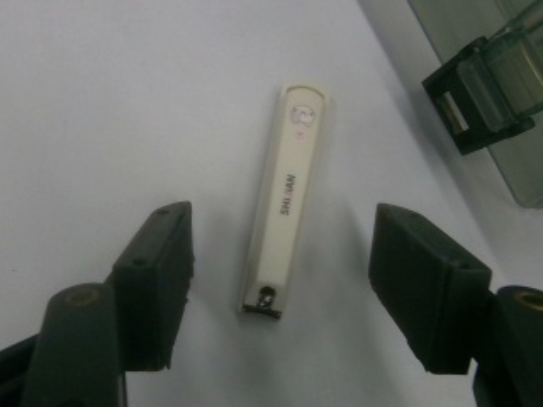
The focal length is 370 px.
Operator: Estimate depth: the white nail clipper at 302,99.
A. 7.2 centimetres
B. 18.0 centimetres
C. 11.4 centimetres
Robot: C. 11.4 centimetres
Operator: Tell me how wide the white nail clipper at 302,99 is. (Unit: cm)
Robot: 1.3 centimetres
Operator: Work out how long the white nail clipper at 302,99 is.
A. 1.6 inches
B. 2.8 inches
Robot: B. 2.8 inches
